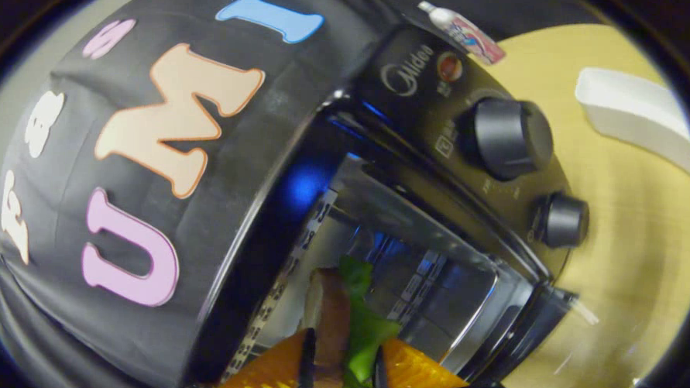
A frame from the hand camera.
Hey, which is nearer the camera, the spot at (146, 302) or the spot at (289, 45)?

spot at (146, 302)

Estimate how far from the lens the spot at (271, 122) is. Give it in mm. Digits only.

538

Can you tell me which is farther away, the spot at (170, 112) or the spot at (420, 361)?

spot at (170, 112)

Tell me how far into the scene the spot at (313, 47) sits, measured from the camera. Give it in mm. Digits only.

570

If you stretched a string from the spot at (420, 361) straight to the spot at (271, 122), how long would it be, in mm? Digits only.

564

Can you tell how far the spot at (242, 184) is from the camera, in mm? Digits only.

516

